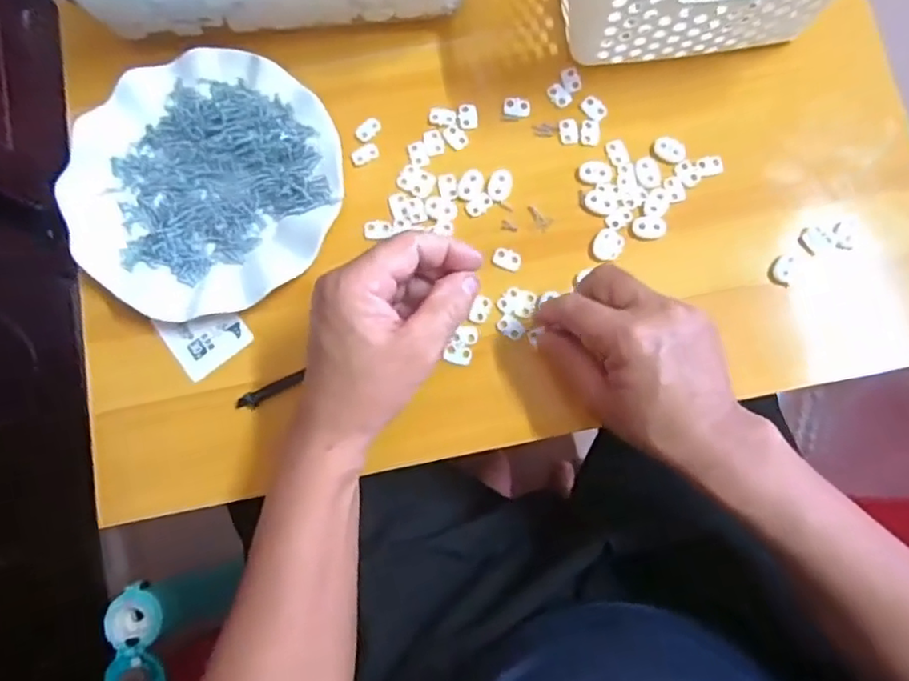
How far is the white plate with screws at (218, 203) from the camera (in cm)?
42.8
